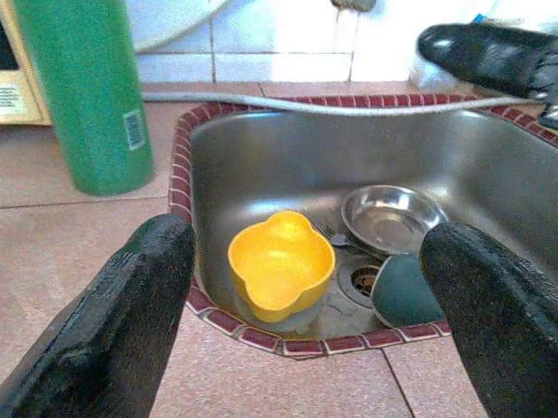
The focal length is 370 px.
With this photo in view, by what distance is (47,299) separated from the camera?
185 mm

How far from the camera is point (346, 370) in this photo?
160 millimetres

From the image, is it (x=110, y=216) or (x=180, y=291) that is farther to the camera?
(x=110, y=216)

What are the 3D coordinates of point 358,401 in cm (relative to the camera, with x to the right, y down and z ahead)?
(3.2, 7.8, 14.9)

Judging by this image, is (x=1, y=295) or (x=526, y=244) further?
(x=526, y=244)

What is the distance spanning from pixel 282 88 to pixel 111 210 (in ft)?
0.992

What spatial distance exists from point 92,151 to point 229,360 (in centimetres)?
16.5

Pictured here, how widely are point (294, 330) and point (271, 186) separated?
193 millimetres

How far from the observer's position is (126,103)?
0.783 feet

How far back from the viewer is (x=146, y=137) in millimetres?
265

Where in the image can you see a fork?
(331, 235)

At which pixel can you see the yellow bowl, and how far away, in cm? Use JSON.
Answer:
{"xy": [279, 262], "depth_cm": 36.5}

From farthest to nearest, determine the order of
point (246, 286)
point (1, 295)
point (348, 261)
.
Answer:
point (348, 261) > point (246, 286) > point (1, 295)

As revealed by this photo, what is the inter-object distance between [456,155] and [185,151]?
372mm

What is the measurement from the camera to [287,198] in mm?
489

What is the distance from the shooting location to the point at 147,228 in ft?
0.294

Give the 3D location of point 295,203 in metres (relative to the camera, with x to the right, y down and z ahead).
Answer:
(0.022, -0.007, 0.494)

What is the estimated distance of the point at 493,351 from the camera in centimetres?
7.2

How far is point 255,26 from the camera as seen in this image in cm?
45.4
